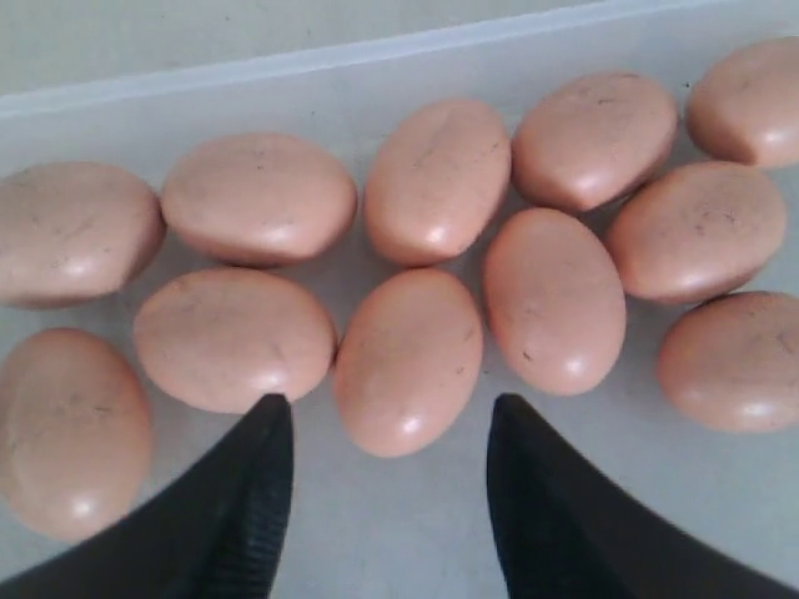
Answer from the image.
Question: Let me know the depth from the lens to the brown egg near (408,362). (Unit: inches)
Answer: 6.5 inches or so.

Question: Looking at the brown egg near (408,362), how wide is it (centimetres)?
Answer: I'd put it at 3.9 centimetres.

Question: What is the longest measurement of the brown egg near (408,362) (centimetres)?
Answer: 5.5 centimetres or so.

